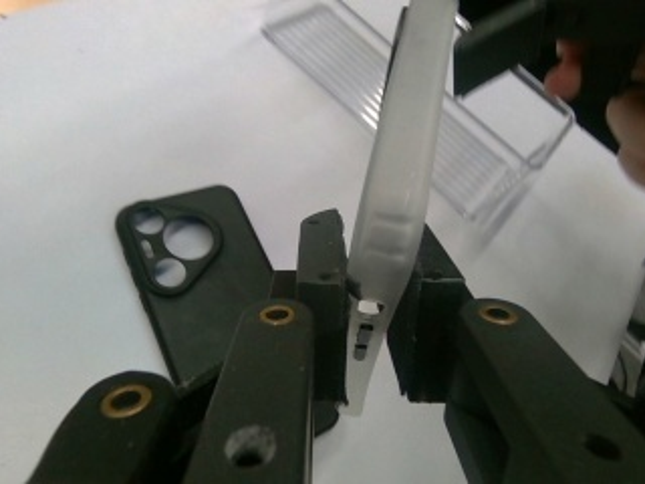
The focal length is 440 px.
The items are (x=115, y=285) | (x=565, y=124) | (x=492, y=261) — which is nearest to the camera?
(x=115, y=285)

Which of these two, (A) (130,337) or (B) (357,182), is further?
(B) (357,182)

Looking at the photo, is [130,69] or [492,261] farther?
[492,261]

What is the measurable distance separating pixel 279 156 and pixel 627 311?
12.65 inches

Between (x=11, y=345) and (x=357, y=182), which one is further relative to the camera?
(x=357, y=182)

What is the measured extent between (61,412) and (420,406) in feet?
0.649

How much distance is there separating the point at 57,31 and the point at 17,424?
0.268 m

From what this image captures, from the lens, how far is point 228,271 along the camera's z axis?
0.259 metres

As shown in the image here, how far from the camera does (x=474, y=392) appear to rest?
0.231ft

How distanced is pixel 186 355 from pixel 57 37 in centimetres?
25.3

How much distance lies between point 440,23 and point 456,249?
268 mm

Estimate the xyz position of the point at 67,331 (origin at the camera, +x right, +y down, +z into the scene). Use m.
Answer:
(-0.133, 0.047, 0.224)

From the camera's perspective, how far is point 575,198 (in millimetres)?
425

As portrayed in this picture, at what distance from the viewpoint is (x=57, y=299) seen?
0.230 metres

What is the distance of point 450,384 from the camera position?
8.2 cm

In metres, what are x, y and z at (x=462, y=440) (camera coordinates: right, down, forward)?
(0.024, 0.034, 0.074)

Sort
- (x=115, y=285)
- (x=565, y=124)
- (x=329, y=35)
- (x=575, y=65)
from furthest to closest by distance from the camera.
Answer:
(x=565, y=124), (x=329, y=35), (x=115, y=285), (x=575, y=65)

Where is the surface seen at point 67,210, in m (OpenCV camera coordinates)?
(-0.151, -0.018, 0.254)

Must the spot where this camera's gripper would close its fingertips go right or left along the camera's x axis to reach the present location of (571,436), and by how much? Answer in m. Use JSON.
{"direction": "right", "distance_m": 0.020}

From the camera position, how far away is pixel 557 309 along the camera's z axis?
348 millimetres

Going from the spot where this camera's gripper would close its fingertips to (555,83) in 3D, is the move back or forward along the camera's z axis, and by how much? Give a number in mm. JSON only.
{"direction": "forward", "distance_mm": 77}

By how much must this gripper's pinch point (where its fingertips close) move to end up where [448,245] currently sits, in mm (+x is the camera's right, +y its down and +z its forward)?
(90, 0, 230)

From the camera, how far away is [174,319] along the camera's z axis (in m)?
0.235

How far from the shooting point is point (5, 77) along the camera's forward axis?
0.281m

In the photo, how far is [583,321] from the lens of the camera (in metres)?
0.352

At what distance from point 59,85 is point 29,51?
3.6cm

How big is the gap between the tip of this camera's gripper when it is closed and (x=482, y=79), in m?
0.110
